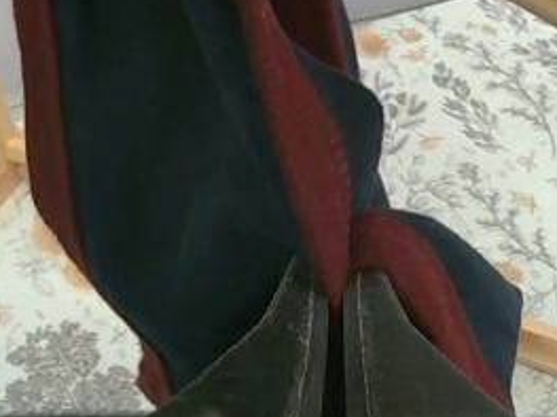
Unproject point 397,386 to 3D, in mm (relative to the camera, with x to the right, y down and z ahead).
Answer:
(12, 18, 87)

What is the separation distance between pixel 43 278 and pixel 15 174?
9.0 centimetres

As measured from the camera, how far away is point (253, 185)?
13.8cm

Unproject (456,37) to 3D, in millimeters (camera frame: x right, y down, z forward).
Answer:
(159, -153, 728)

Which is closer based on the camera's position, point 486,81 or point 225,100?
point 225,100

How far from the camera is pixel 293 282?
125 mm

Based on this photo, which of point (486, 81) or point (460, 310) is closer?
point (460, 310)

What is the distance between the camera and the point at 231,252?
14.5cm

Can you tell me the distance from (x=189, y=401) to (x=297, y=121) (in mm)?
52

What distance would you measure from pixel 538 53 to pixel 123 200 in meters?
0.63

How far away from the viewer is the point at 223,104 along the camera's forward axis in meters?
0.14

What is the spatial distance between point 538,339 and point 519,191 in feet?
0.49

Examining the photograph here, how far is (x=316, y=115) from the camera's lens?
126mm

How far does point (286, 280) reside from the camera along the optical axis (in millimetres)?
127

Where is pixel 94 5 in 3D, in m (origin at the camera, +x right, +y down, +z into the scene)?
(-0.031, -0.035, 0.142)

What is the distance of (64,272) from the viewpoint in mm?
601

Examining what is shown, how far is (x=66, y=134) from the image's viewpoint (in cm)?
14.9

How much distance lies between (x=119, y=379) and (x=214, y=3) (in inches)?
18.04

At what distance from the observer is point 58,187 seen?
0.15 m

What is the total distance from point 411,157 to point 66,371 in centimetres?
29.6
